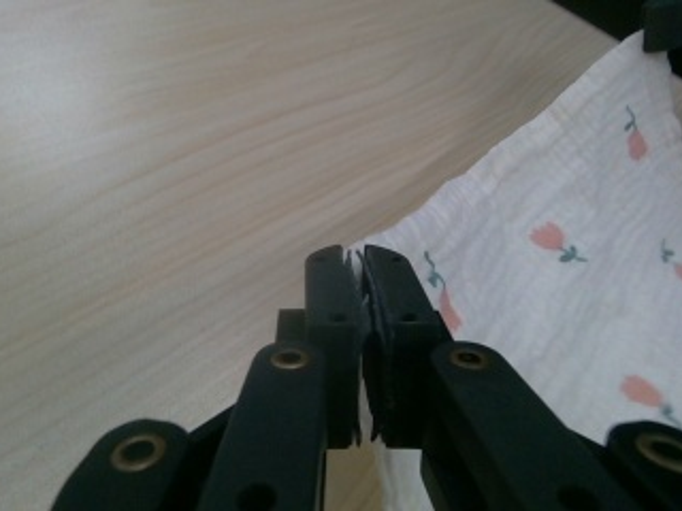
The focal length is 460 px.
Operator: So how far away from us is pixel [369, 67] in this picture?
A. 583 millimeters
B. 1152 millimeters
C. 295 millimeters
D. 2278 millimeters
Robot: C.
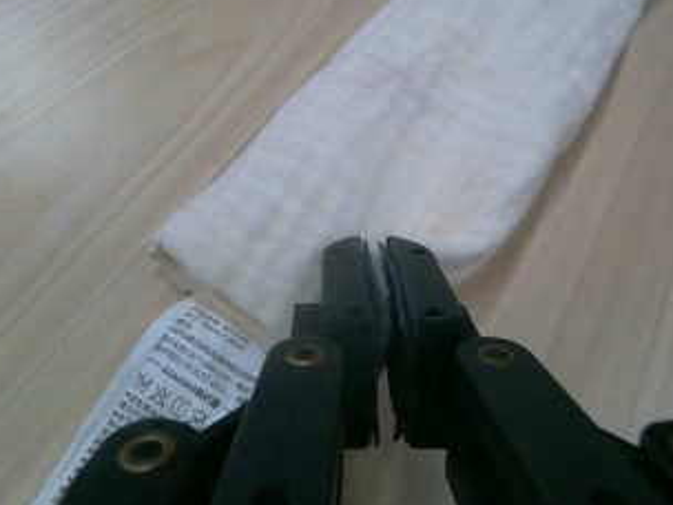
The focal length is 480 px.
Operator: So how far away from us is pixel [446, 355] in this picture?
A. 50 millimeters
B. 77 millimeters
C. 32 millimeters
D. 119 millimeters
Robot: B.
